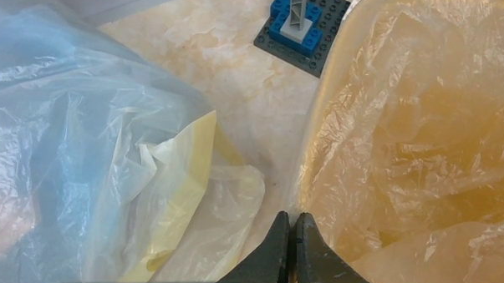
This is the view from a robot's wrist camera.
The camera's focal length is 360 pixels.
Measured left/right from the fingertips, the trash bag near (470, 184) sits 11.9 cm right.
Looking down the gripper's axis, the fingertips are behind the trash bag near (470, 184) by 7.2 cm.
